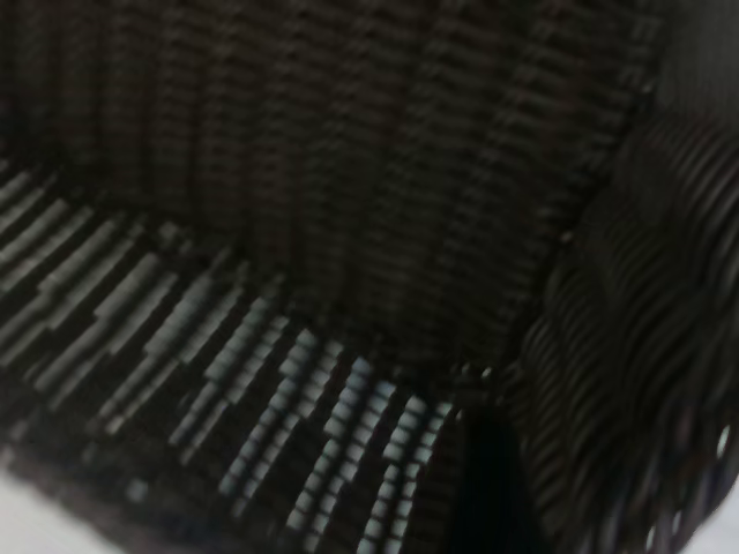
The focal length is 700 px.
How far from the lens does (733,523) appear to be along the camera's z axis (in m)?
0.22
